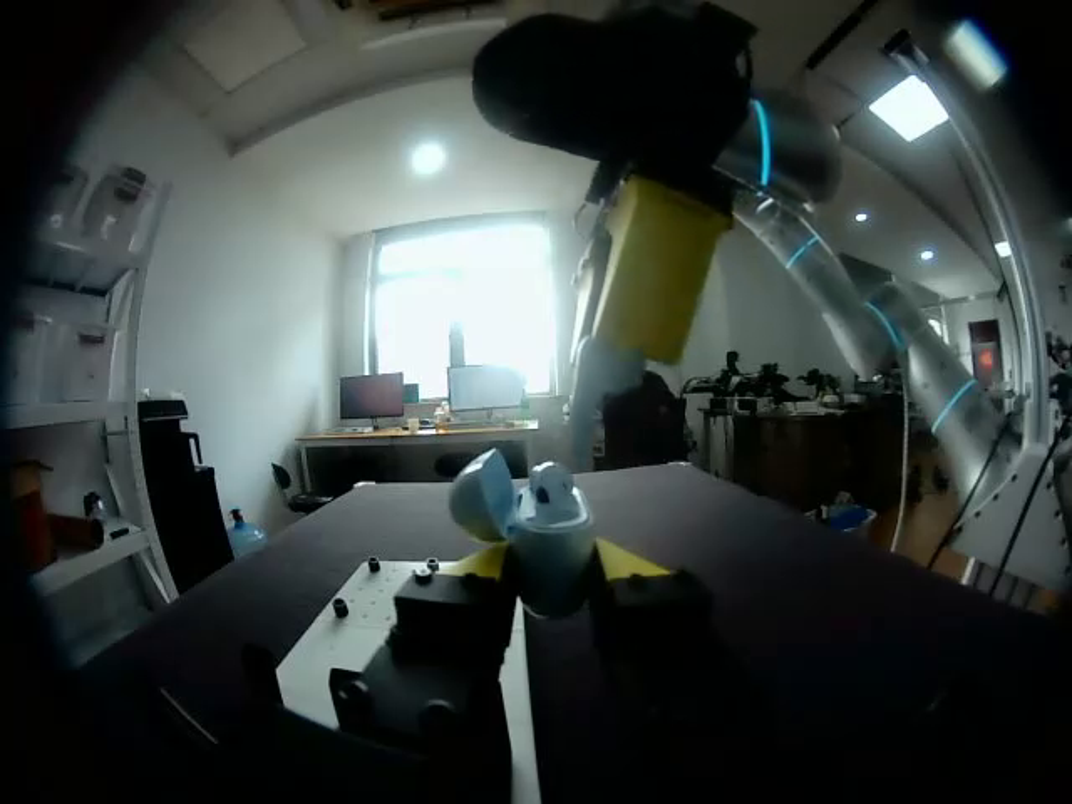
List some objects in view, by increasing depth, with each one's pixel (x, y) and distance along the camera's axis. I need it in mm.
- wooden desk: [801, 461]; 1276 mm
- black office chair: [304, 503]; 1535 mm
- black office chair: [645, 424]; 1689 mm
- wooden desk: [521, 432]; 2047 mm
- black office chair: [449, 464]; 2075 mm
- computer monitor: [365, 396]; 2412 mm
- computer monitor: [471, 387]; 2457 mm

